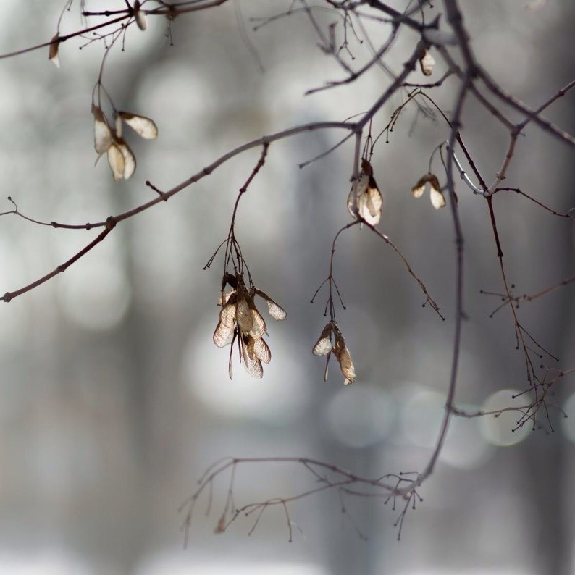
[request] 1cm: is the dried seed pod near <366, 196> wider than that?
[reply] yes
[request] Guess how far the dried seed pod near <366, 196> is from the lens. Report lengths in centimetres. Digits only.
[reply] 68.0
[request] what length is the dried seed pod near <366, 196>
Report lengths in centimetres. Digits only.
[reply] 4.1
